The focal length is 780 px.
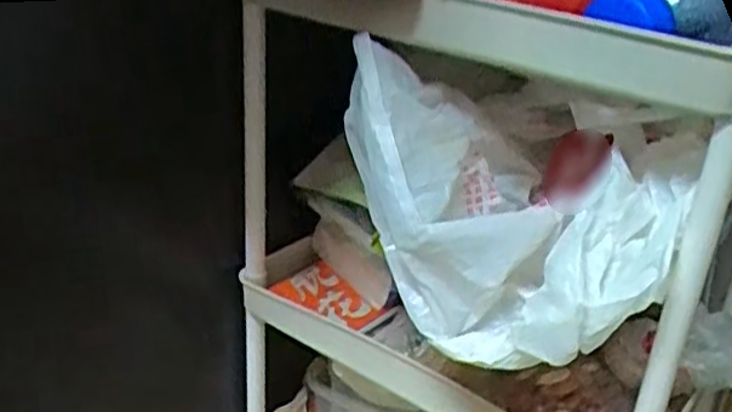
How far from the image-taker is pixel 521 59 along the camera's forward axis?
0.510 metres

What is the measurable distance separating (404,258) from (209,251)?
27.0cm

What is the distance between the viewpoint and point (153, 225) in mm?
604

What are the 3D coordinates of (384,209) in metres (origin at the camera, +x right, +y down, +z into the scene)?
(0.010, 0.002, 0.411)

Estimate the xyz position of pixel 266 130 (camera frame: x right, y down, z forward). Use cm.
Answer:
(-7.2, -5.5, 56.0)

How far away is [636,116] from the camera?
17.82 inches

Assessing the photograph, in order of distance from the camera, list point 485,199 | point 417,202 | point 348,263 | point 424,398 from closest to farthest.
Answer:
point 417,202
point 485,199
point 424,398
point 348,263

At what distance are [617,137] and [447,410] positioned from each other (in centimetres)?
20.5

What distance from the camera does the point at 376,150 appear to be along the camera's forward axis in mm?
410

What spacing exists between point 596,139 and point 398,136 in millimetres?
143

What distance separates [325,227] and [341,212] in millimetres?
28

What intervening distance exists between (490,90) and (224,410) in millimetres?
380

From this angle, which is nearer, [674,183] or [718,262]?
[674,183]

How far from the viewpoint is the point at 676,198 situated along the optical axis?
0.385 metres

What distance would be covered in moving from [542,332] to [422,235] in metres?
0.076

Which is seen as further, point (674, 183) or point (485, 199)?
point (485, 199)

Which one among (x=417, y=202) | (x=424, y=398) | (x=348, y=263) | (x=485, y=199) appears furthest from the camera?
(x=348, y=263)

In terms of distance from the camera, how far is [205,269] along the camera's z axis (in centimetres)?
63.5

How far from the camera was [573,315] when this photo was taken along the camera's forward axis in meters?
0.364

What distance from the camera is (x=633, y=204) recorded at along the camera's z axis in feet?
1.289

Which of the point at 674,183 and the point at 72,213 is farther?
the point at 72,213

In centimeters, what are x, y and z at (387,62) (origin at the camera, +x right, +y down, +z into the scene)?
(1.2, -8.0, 43.4)

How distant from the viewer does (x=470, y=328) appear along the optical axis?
41.9 centimetres
